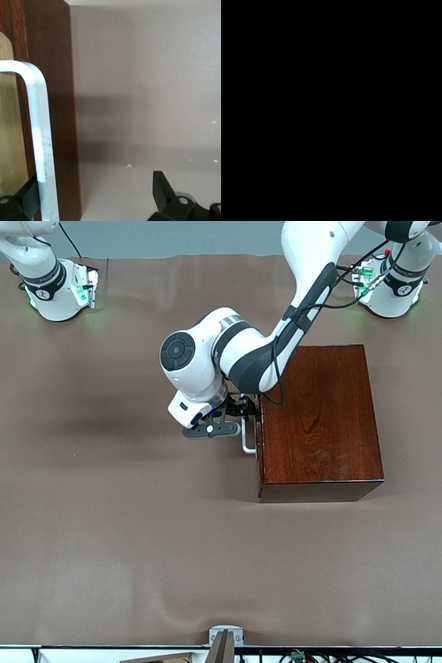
the handle near x=40, y=138 left-right offset:
left 1.5 inches
Gripper-view vertical move to the handle near x=40, y=138:
up
